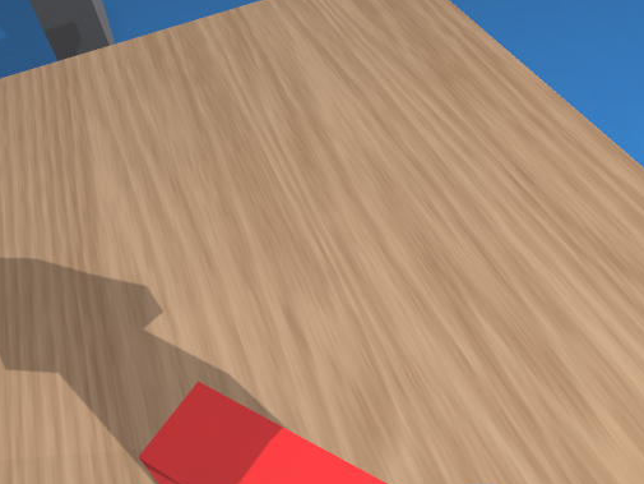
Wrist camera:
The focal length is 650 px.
Q1. Of the spot at column 540, row 32 and the spot at column 165, row 166, which has the smaller depth?
A1. The spot at column 165, row 166, by the look of it.

Q2. Tell which is farther away: the spot at column 24, row 356 or the spot at column 486, row 83.
A2. The spot at column 486, row 83 is deeper.

Q3. I'd like to know the distance between the spot at column 486, row 83 and the spot at column 165, row 166. In m, please.
A3. It comes to 0.181 meters.

Q4. Depth comparison between the spot at column 337, row 40 and the spot at column 304, row 305: which is farther?
A4. The spot at column 337, row 40 is the more distant one.

Q5. distance from camera to the spot at column 285, row 342? In m, please.
A5. Roughly 0.259 meters.

